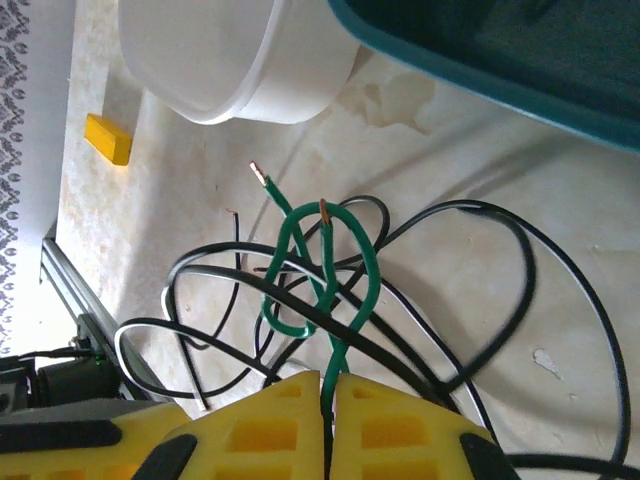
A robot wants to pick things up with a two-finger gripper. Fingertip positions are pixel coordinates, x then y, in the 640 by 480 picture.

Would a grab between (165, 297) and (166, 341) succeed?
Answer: Yes

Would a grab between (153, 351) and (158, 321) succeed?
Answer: No

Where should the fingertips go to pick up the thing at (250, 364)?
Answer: [[166, 336], [171, 305]]

